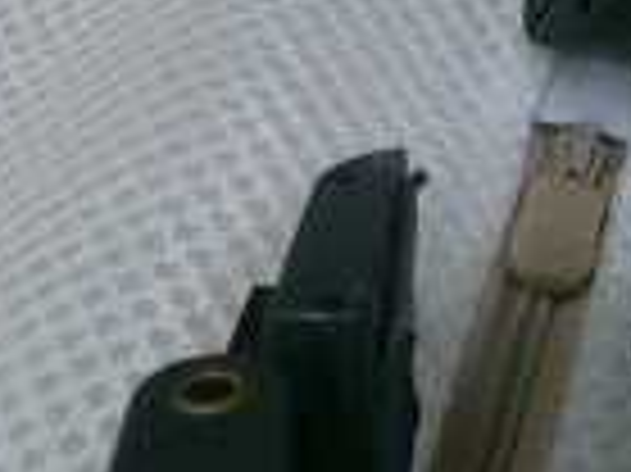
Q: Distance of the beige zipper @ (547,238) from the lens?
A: approximately 11.6 cm
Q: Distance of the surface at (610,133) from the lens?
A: approximately 12.5 cm
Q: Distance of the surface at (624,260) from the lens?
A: approximately 11.4 cm
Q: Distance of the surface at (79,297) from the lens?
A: approximately 11.3 cm
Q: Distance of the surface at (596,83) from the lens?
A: approximately 13.1 cm
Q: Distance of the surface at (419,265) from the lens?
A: approximately 12.0 cm
